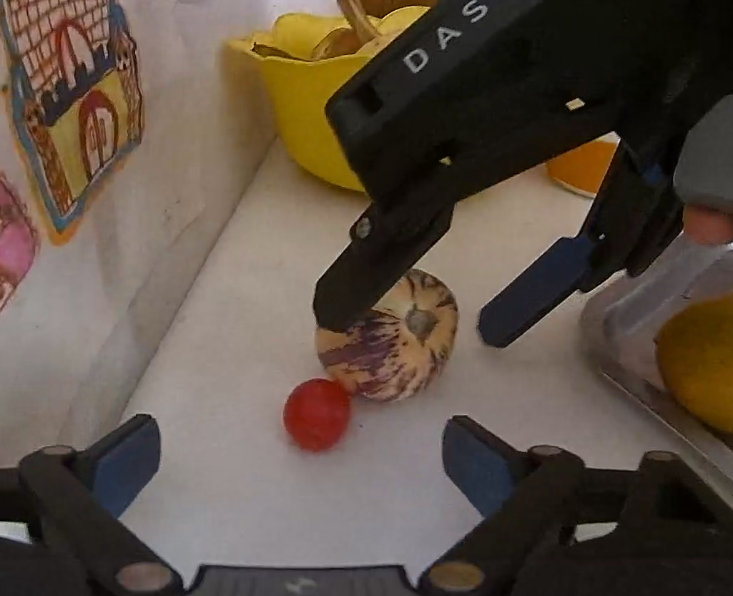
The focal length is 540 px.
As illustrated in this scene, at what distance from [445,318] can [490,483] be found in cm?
8.6

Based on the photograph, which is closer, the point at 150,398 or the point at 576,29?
the point at 576,29

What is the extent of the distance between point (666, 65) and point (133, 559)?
0.506ft

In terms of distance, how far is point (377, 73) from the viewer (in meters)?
0.11

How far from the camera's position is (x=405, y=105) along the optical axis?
0.359 ft

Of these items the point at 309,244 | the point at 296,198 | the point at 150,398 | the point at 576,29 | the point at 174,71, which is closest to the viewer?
the point at 576,29

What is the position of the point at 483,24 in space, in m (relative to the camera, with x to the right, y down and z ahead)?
(0.026, -0.057, 0.100)

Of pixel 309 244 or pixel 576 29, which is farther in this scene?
pixel 309 244

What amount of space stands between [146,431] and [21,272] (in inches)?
2.11

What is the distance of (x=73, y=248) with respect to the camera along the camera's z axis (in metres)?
0.14

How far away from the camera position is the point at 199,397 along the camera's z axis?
7.71 inches

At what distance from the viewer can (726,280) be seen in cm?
26.5

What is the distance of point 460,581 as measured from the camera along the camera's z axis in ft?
0.20

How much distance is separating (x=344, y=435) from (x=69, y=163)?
130mm

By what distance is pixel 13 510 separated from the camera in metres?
0.07

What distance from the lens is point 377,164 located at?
4.75 inches

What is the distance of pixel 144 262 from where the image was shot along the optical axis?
0.663 feet

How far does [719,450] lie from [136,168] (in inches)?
9.73

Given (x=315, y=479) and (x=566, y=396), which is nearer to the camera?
(x=315, y=479)

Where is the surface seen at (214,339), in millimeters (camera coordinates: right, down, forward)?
(-66, 18, 223)

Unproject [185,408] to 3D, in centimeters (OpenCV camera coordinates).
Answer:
(-6.8, 4.2, 19.0)

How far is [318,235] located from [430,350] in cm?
13.3

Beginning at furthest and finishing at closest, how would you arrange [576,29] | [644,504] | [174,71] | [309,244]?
[309,244]
[174,71]
[576,29]
[644,504]
